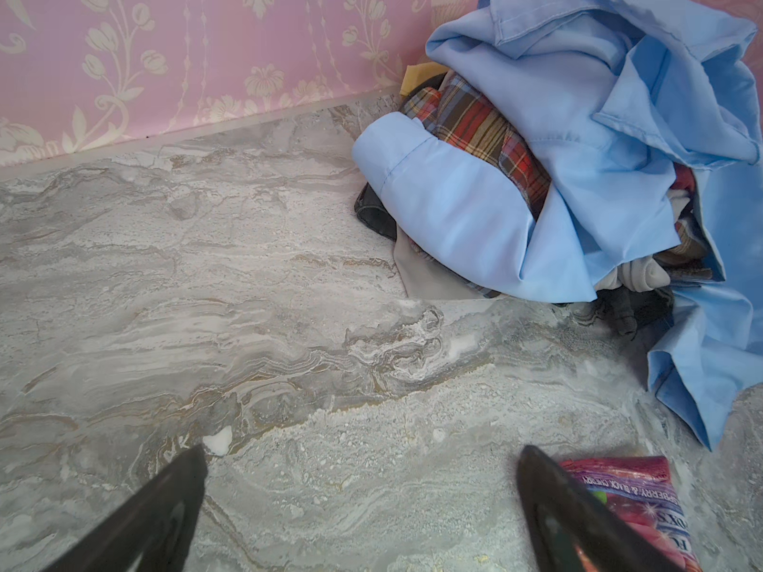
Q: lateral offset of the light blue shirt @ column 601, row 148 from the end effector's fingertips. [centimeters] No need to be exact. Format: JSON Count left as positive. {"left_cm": -20}
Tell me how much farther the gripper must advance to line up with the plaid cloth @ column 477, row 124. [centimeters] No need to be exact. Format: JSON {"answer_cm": 27}
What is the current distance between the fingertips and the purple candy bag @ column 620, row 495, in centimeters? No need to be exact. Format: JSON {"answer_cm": 27}
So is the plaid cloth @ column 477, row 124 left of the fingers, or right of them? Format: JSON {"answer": "right"}
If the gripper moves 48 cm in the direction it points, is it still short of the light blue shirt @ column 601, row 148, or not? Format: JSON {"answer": false}
